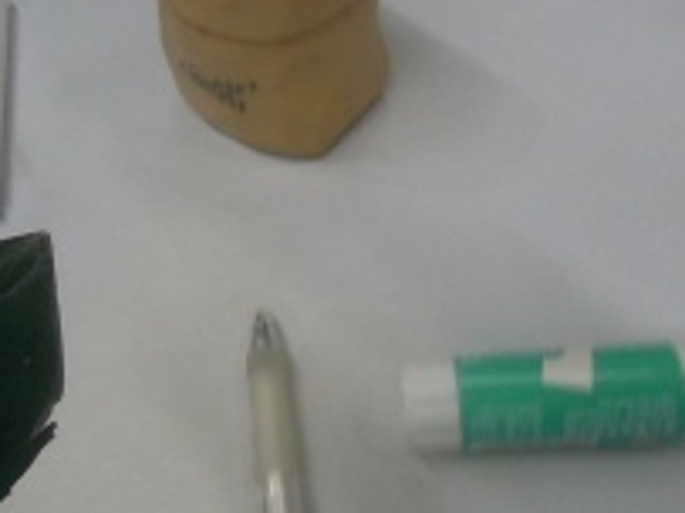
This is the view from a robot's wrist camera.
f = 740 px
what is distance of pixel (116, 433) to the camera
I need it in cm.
22.0 cm
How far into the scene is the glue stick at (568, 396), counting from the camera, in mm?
187 mm
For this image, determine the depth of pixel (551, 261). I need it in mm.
238 mm
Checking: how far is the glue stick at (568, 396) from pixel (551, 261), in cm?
6.2 cm
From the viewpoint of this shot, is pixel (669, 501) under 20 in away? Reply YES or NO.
YES
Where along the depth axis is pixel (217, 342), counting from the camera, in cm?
23.4 cm
